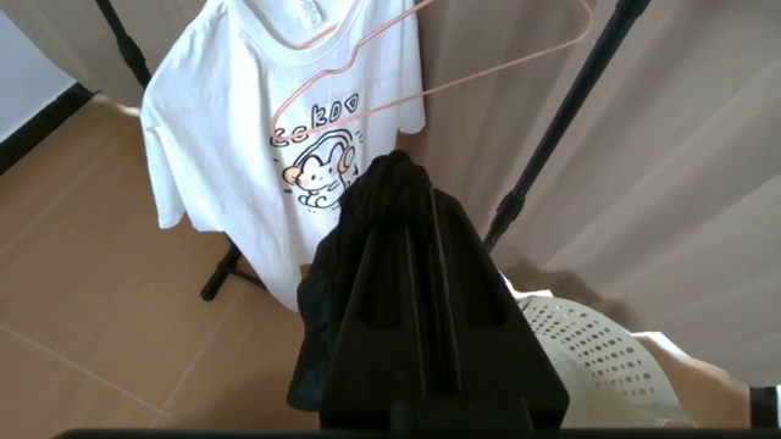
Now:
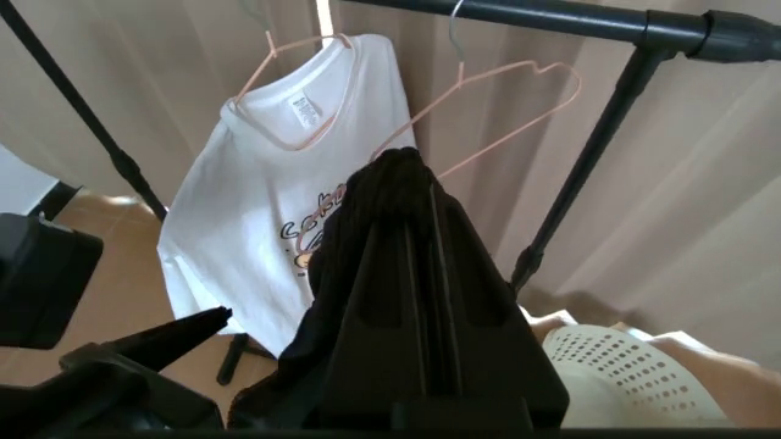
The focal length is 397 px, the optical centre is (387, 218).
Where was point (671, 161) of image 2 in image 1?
[677, 136]
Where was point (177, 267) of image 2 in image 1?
[158, 139]
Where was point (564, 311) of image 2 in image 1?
[548, 290]
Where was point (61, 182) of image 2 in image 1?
[79, 83]
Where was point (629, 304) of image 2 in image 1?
[614, 293]
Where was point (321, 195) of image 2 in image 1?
[315, 107]
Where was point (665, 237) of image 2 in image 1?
[659, 221]
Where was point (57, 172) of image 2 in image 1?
[75, 70]
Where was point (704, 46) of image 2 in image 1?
out of view
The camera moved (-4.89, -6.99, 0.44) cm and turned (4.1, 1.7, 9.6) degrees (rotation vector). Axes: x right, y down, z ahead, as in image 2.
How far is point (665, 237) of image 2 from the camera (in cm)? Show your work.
Match in image 1: (659, 221)
Lens distortion: small
Without the rotation = (659, 221) rotated by (-4.1, -1.7, -9.6) degrees = (641, 205)
Shift in y = 205 - 237 = -32 px
Pixels from centre = 205 - 218 = -13 px
Depth = (focal length * move down - pixels from centre * move ahead) / shift = (397 * (-6.99) - (-13) * 0.44) / (-32) = (-2775.03 - (-5.72)) / (-32) = -2769.31 / (-32) = 86.5 cm
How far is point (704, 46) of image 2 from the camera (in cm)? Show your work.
Match in image 1: out of view, so can't triangulate
Estimated depth ≈ 28.5 cm
